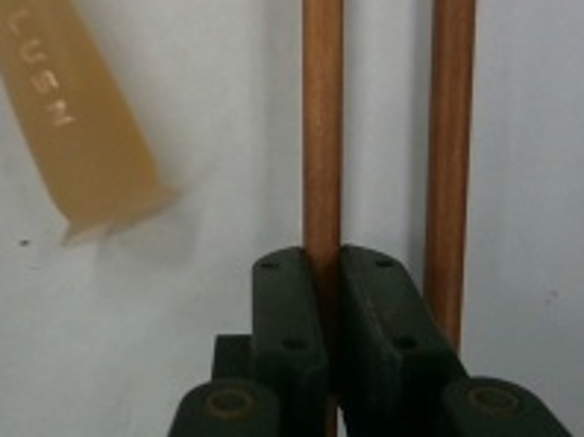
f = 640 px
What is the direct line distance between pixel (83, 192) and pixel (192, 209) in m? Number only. 0.021
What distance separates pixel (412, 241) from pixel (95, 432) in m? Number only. 0.067
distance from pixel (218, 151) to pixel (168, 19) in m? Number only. 0.025
